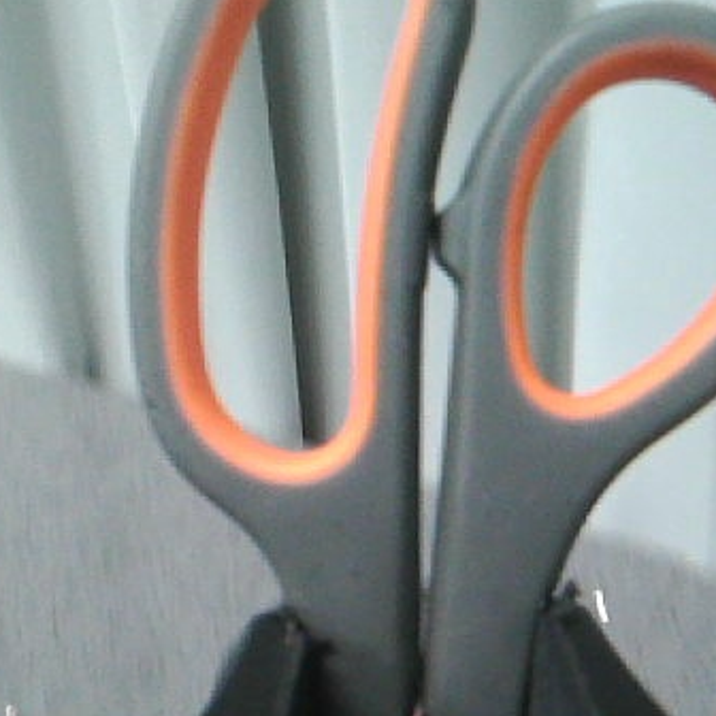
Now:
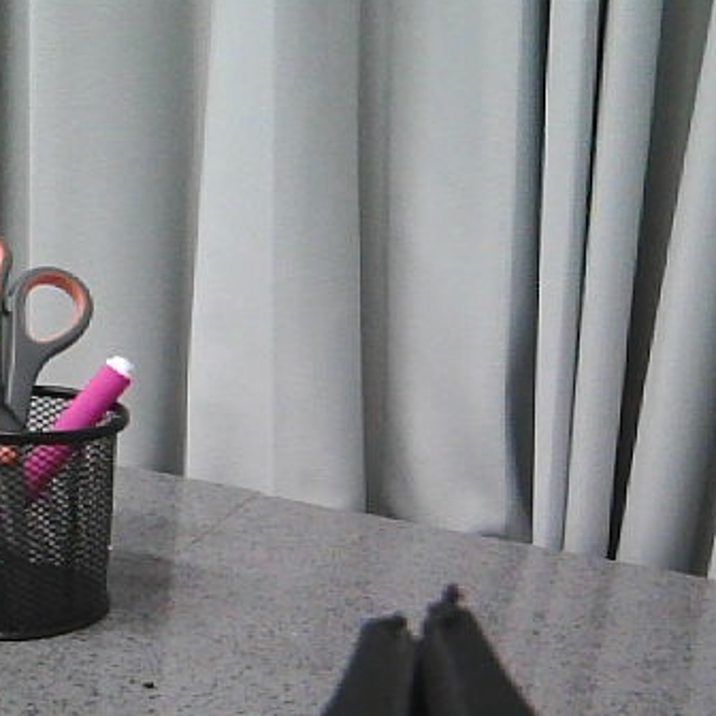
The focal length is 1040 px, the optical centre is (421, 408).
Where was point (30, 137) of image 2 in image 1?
[337, 58]
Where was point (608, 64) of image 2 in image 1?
out of view
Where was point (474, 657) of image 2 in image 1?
on the gripper
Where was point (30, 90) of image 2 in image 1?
out of view
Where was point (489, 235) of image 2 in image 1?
out of view
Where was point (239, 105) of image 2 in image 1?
out of view
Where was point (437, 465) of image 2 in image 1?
out of view
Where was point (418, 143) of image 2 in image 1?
out of view
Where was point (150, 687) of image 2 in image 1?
out of view
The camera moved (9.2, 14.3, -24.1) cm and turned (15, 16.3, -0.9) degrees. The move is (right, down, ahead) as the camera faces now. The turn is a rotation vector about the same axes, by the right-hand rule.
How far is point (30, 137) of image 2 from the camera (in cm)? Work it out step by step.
Match in image 1: (337, 58)
Lens distortion: small
Without the rotation = (337, 58) rotated by (-15, -16.3, 0.9) degrees = (39, 328)
Parallax in y = 328 − 137 = 191 px
Pixels from centre = 328 − 408 = -80 px
Depth = (focal length × move down − pixels from centre × move ahead) ÷ parallax = (1040 × 14.3 − (-80) × (-24.1)) ÷ 191 = (14872 − 1928) ÷ 191 = 12944 ÷ 191 = 67.8 cm
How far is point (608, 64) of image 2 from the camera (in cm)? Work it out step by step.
Match in image 1: out of view, so can't triangulate
Depth by eye ≈ 63.3 cm
